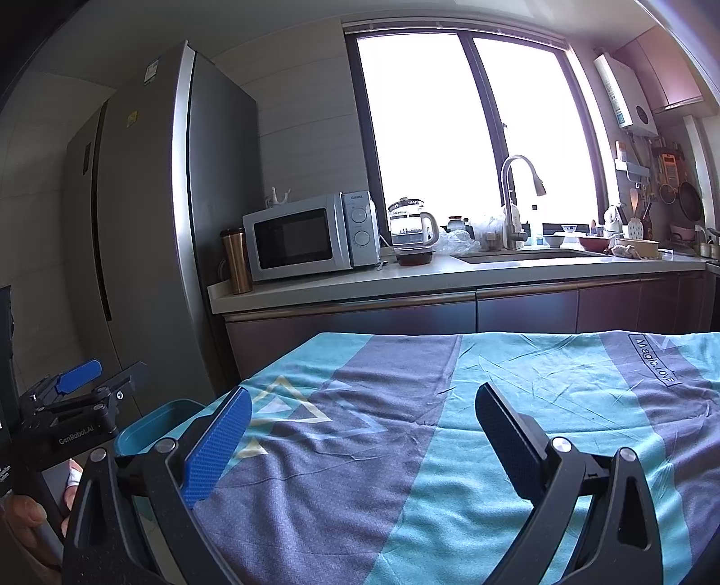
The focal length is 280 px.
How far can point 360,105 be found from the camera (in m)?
1.110

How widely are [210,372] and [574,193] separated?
6.338 feet

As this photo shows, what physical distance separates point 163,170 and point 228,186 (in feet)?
1.054

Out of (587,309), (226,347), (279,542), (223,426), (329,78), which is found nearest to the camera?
(223,426)

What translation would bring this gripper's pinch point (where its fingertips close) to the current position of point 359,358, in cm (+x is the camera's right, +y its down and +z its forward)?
(-0.4, 3.9, 32.0)

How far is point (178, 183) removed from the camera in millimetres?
609

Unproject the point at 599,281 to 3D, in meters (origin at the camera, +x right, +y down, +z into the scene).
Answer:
(0.718, -0.091, 0.604)

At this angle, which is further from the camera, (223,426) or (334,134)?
(334,134)

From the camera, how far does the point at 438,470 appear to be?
8.03 inches

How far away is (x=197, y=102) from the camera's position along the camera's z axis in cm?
61.2

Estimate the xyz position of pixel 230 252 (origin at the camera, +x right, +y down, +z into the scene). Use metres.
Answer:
(-0.401, -0.181, 0.764)

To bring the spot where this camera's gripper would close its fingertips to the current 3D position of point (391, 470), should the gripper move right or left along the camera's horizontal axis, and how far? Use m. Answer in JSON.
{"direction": "right", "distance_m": 0.025}

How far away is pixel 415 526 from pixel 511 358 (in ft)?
0.961

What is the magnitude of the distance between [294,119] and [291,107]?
0.263 ft

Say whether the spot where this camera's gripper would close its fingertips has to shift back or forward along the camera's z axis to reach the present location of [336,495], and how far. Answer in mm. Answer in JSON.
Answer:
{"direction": "forward", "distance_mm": 63}

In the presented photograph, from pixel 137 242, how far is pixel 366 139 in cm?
109.5

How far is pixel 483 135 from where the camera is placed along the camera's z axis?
111.8 centimetres

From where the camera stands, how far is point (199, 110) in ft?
2.087

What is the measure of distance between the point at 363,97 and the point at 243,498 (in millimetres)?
1581

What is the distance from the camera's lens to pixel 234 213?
929 millimetres

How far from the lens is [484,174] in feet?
3.872

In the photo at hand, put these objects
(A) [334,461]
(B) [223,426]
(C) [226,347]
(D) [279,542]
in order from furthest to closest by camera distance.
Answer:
1. (C) [226,347]
2. (A) [334,461]
3. (D) [279,542]
4. (B) [223,426]

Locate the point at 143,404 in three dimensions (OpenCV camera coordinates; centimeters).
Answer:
(-87.9, 37.2, 81.3)

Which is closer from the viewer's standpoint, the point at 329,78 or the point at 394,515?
the point at 394,515

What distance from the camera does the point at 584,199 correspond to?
44.39 inches

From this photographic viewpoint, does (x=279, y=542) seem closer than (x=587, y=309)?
Yes

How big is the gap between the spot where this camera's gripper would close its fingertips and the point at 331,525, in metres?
0.130
